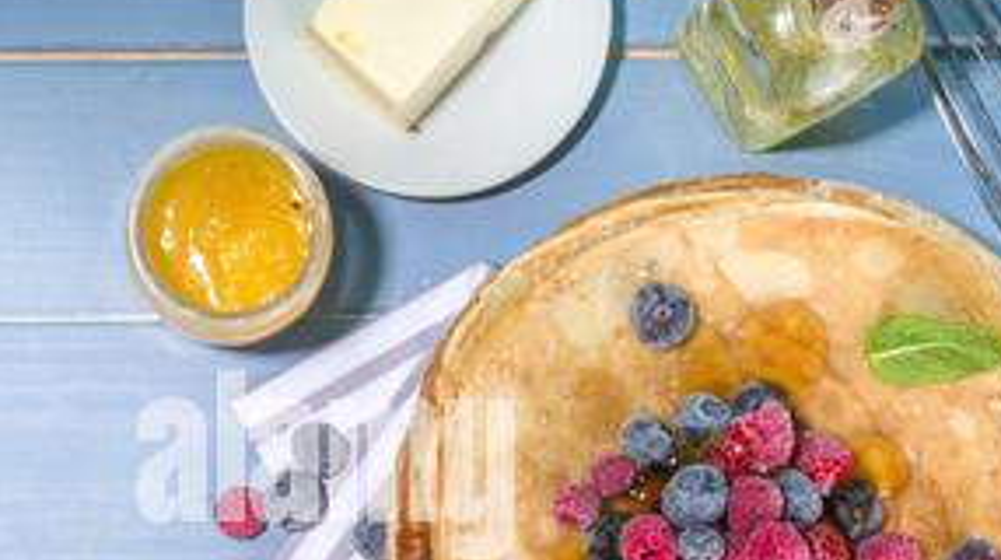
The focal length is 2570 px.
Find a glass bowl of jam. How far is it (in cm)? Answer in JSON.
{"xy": [229, 236], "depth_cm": 85.4}
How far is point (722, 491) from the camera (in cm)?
77.3
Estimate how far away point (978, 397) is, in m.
0.801
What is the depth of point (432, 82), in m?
0.837
